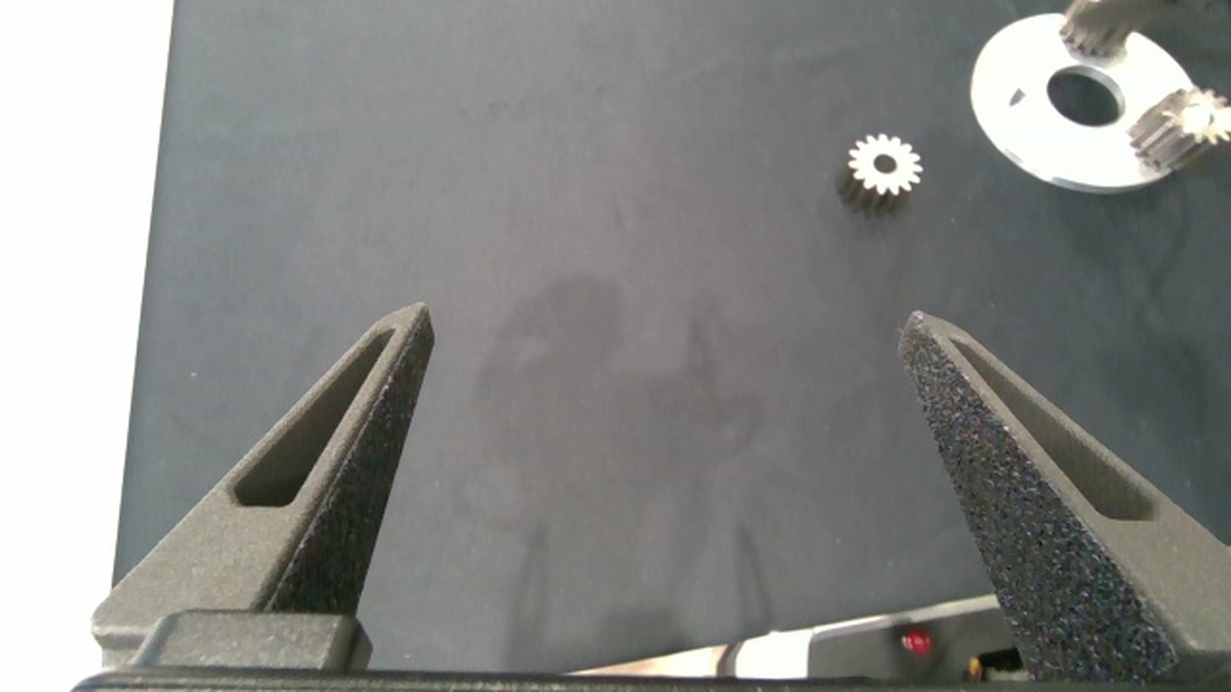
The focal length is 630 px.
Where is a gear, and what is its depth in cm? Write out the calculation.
Location: (881, 166)
Endpoints: (870, 211), (893, 138)
Size in pixels = √((893 − 870)² + (211 − 138)²) = 77 px
Actual size ≈ 4.5 cm
Depth = focal length × actual size / size in pixels = 630 × 4.5 / 77 = 36.8 cm
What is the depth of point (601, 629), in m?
0.307
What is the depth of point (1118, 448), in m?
0.335
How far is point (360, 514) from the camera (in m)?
0.088
